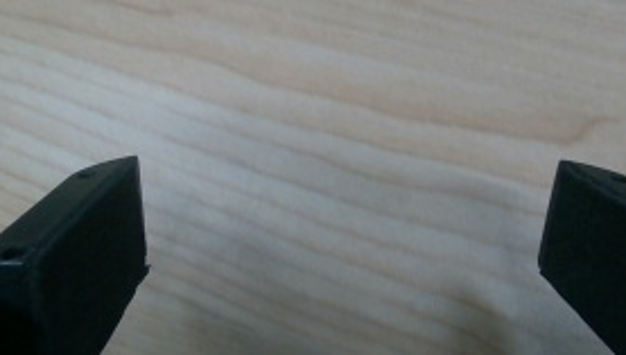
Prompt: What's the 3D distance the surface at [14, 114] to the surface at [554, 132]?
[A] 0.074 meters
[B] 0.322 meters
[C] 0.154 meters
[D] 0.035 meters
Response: [C]

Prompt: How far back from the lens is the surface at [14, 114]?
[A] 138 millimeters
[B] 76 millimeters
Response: [A]

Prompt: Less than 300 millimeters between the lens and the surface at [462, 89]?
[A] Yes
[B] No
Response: [A]

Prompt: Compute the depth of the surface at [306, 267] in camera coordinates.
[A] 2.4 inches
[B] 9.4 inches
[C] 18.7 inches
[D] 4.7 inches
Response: [D]

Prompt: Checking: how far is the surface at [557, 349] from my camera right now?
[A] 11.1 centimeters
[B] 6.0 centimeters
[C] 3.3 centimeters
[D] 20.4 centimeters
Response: [A]

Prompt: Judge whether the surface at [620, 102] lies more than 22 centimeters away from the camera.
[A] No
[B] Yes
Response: [A]

